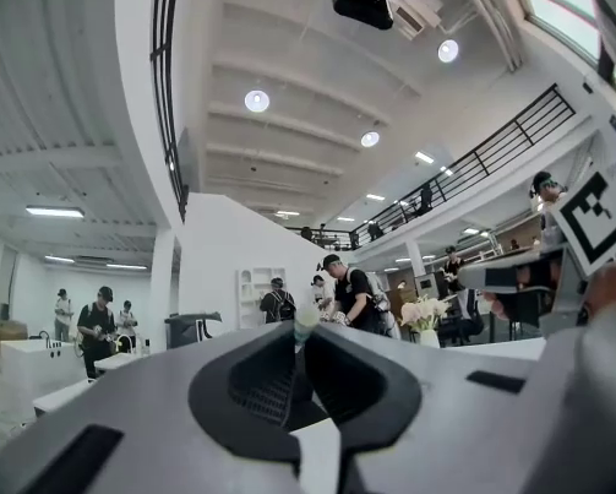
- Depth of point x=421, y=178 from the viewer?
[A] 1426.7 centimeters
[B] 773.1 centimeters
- [B]
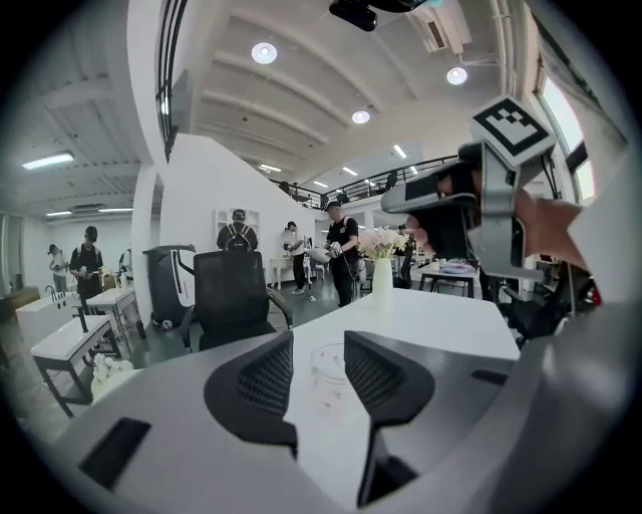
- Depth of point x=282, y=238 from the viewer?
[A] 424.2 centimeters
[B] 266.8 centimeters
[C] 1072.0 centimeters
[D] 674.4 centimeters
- [A]
